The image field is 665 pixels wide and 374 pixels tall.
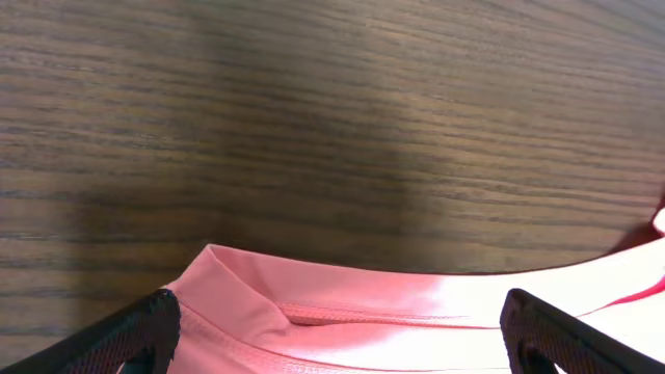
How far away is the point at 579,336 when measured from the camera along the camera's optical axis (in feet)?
0.219

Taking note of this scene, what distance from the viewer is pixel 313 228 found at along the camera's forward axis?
135mm

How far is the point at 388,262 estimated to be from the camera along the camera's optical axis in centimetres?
14.1

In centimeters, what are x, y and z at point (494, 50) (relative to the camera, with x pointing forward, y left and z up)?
(18.1, -8.6, 7.4)

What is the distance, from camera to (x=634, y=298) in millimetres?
176

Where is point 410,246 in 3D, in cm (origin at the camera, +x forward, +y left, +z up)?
(14.5, -3.3, -2.5)

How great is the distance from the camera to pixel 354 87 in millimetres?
152

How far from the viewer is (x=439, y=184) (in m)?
0.155

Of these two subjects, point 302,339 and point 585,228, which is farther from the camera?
point 585,228

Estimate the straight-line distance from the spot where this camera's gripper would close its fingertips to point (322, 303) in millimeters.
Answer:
36

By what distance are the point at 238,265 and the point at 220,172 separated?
0.116 ft

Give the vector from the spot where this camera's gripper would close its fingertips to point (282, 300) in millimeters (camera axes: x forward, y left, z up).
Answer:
(30, 19, -8)

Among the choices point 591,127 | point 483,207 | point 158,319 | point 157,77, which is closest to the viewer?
point 158,319

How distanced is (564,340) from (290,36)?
5.60 inches

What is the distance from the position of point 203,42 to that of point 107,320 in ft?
0.357

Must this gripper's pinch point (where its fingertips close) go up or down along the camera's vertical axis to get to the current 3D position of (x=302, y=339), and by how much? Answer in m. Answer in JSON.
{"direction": "down", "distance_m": 0.023}

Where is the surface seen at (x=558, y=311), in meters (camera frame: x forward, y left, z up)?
(0.077, -0.052, -0.028)

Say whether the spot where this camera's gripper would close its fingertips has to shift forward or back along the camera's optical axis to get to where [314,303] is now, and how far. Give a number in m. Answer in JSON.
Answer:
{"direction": "forward", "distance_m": 0.034}

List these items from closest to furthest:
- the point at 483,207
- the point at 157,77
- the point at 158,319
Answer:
the point at 158,319 → the point at 157,77 → the point at 483,207

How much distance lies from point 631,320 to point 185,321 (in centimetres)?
21.4

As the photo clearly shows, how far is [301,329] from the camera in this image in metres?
0.126

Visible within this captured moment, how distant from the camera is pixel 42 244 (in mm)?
108

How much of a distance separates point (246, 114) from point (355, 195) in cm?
5.5

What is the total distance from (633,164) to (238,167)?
0.222m

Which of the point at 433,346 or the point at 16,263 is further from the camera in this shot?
the point at 433,346

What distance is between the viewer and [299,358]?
0.123m
